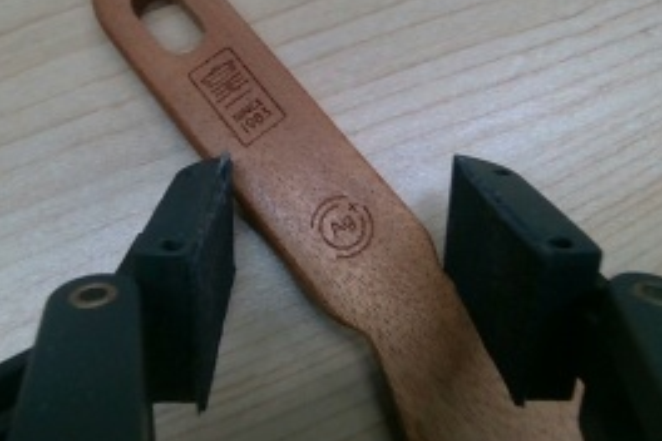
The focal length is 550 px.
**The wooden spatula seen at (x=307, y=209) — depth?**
about 0.105 m

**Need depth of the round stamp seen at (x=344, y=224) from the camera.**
about 0.104 m

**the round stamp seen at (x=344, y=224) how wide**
about 0.011 m

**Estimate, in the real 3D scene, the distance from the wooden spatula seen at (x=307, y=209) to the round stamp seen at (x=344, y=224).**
about 0.008 m

